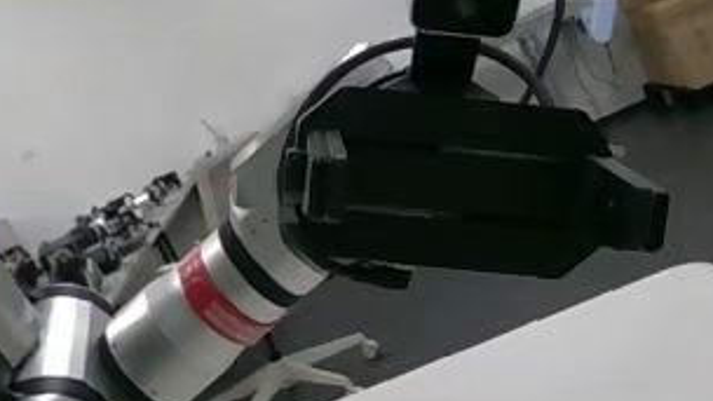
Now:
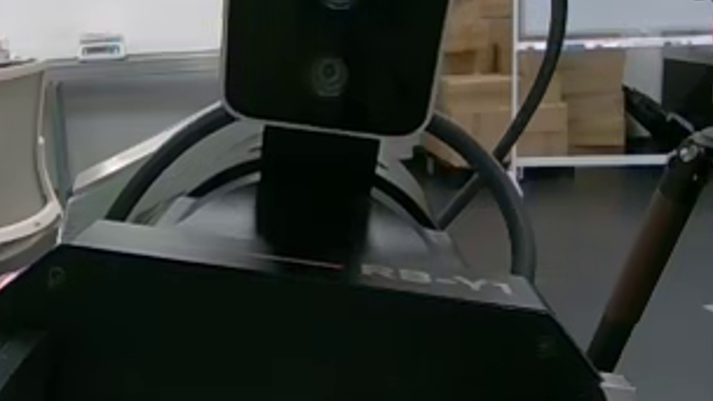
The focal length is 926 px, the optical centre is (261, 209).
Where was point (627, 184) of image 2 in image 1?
out of view
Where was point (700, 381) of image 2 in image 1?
out of view
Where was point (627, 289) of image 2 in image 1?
out of view
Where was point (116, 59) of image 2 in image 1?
hidden
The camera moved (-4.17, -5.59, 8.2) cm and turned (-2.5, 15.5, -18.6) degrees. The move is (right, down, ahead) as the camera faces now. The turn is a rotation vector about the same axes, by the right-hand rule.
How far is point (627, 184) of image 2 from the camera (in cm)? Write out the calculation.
Match in image 1: out of view, so can't triangulate
Depth: about 494.2 cm
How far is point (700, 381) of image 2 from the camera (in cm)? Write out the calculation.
Match in image 1: out of view, so can't triangulate
Depth: about 280.0 cm
